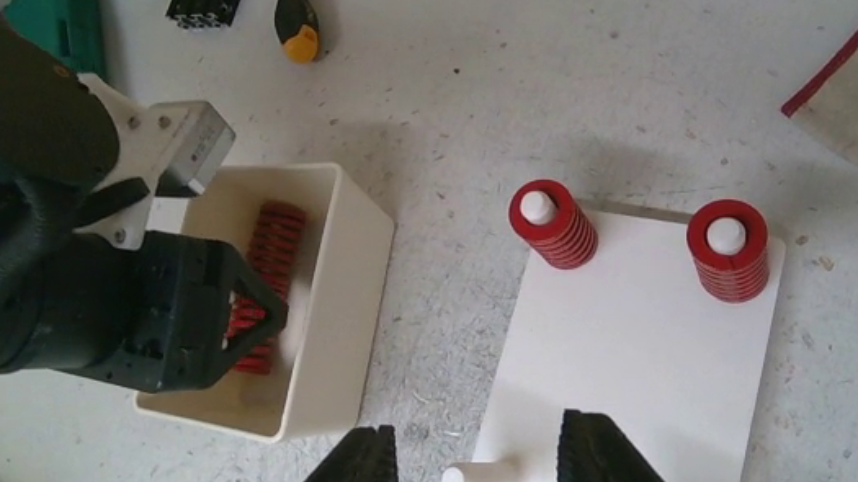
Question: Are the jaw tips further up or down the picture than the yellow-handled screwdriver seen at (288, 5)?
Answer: down

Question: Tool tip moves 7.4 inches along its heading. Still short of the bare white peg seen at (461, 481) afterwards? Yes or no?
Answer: no

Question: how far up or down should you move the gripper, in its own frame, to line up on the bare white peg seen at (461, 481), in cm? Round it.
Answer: down by 12

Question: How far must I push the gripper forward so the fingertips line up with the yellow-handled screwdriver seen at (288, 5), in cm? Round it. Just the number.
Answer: 42

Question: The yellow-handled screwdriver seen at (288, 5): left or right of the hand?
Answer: left

